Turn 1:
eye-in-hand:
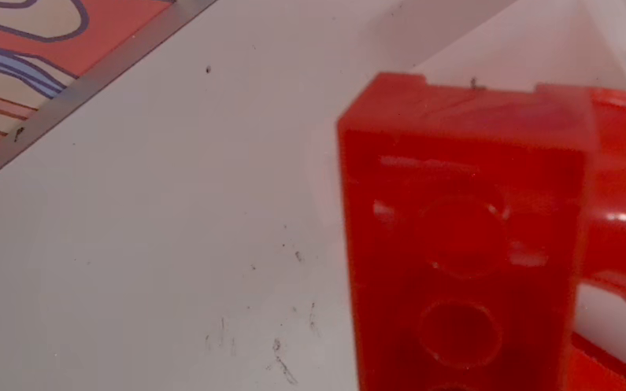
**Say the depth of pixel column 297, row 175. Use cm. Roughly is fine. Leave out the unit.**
30

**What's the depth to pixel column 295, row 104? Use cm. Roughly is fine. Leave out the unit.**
31

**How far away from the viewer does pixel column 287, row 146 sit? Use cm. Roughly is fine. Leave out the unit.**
31

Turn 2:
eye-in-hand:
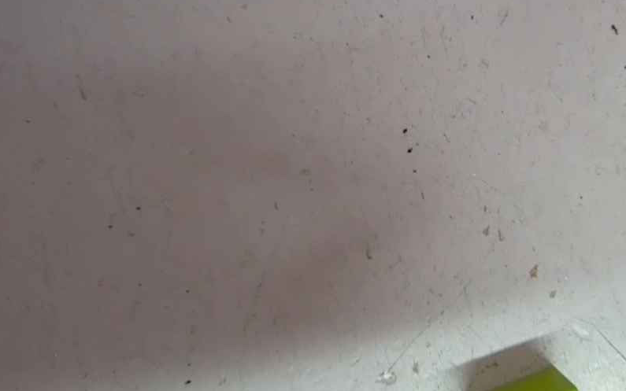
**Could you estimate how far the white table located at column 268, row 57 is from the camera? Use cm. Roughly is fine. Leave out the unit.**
17

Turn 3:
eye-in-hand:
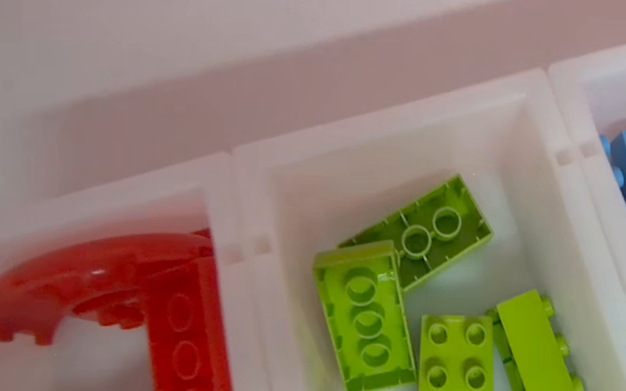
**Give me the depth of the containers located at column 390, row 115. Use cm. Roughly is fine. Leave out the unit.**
20

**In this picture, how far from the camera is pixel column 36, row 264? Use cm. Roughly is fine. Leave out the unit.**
21

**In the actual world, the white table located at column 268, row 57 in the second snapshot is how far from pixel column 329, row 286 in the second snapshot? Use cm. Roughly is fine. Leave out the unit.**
7

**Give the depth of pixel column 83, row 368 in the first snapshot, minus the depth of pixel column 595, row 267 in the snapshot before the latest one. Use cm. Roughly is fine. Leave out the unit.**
21

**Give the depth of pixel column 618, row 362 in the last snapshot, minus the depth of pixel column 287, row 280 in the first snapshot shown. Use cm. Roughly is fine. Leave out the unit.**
-13

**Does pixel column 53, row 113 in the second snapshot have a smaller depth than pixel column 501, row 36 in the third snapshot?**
yes

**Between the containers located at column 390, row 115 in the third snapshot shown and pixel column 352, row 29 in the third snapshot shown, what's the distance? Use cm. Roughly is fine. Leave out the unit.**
12

